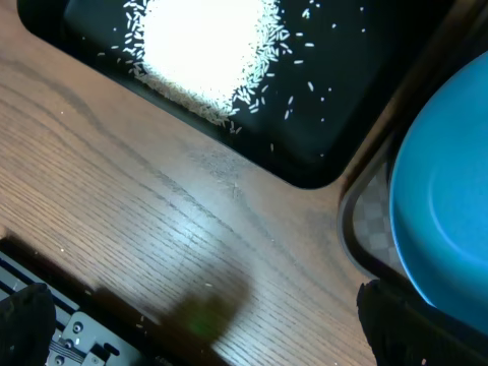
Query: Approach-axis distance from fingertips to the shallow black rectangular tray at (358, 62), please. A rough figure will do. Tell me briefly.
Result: Still 186 millimeters.
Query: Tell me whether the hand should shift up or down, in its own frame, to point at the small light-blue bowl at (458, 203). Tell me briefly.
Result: Shift down.
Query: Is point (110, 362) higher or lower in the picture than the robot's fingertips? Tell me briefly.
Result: Point (110, 362) is lower in the picture.
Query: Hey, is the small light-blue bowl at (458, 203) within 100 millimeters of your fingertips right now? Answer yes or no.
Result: No
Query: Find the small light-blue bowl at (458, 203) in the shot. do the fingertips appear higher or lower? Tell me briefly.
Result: The fingertips are lower in the shot.
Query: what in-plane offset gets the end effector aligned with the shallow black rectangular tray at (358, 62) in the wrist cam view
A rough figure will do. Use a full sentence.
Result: Move 114 millimeters to the right and 46 millimeters up to align with the shallow black rectangular tray at (358, 62).
